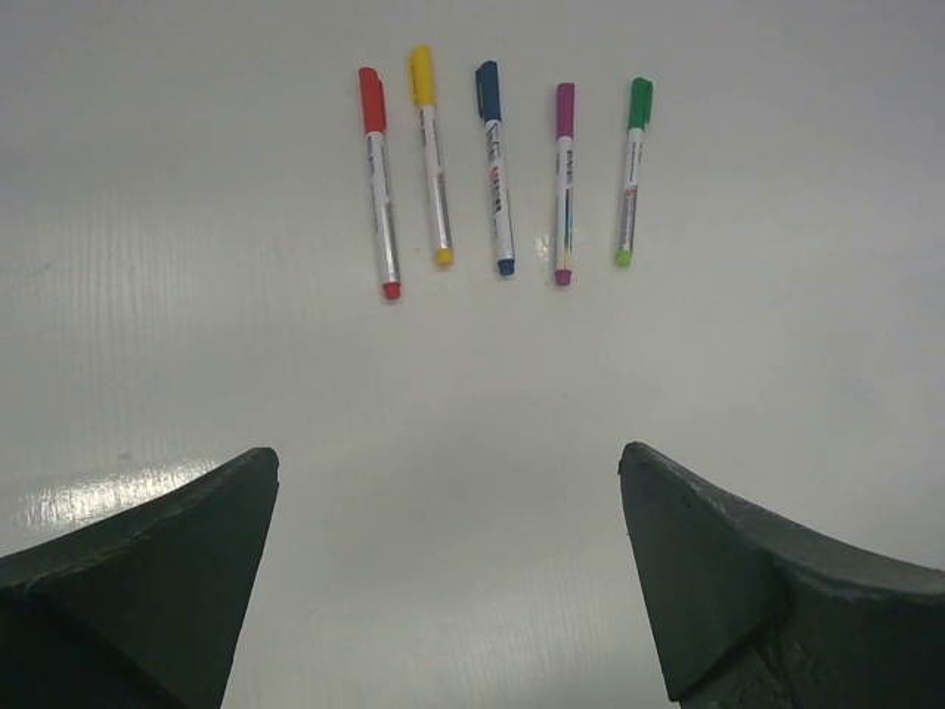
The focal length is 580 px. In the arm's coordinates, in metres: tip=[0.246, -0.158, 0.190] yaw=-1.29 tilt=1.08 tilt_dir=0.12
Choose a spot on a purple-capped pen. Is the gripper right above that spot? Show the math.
Purple-capped pen: pixel (566, 89)
Where the gripper would land: (370, 474)
Offset right in the image ~ 0.116 m
Offset up in the image ~ 0.252 m
Image right, in the arm's axes = (cos(yaw), sin(yaw)) = (cos(-1.29), sin(-1.29)) = (0.277, -0.961)
Image up, in the arm's axes = (-sin(yaw), cos(yaw)) = (0.961, 0.277)
Move = offset right * image right + offset up * image up = 0.116 * (0.277, -0.961) + 0.252 * (0.961, 0.277) = (0.274, -0.042) m
New position = tip + move = (0.246, -0.158) + (0.274, -0.042) = (0.520, -0.200) m
Distance to move = sqrt(0.274**2 + (-0.042)**2) = 0.277 m
Lined up (within 0.02 m)? 0.277 >= 0.02, so no
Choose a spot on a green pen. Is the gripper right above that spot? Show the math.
Green pen: pixel (641, 89)
Where the gripper would land: (370, 474)
Offset right in the image ~ 0.175 m
Offset up in the image ~ 0.265 m
Image right, in the arm's axes = (cos(yaw), sin(yaw)) = (cos(-1.29), sin(-1.29)) = (0.277, -0.961)
Image up, in the arm's axes = (-sin(yaw), cos(yaw)) = (0.961, 0.277)
Move = offset right * image right + offset up * image up = 0.175 * (0.277, -0.961) + 0.265 * (0.961, 0.277) = (0.303, -0.095) m
New position = tip + move = (0.246, -0.158) + (0.303, -0.095) = (0.549, -0.253) m
Distance to move = sqrt(0.303**2 + (-0.095)**2) = 0.318 m
Lined up (within 0.02 m)? 0.318 >= 0.02, so no
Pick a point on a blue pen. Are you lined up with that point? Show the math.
Blue pen: pixel (488, 74)
Where the gripper would land: (370, 474)
Offset right in the image ~ 0.062 m
Offset up in the image ~ 0.251 m
Image right, in the arm's axes = (cos(yaw), sin(yaw)) = (cos(-1.29), sin(-1.29)) = (0.277, -0.961)
Image up, in the arm's axes = (-sin(yaw), cos(yaw)) = (0.961, 0.277)
Move = offset right * image right + offset up * image up = 0.062 * (0.277, -0.961) + 0.251 * (0.961, 0.277) = (0.258, 0.010) m
New position = tip + move = (0.246, -0.158) + (0.258, 0.010) = (0.504, -0.148) m
Distance to move = sqrt(0.258**2 + 0.010**2) = 0.258 m
Lined up (within 0.02 m)? 0.258 >= 0.02, so no
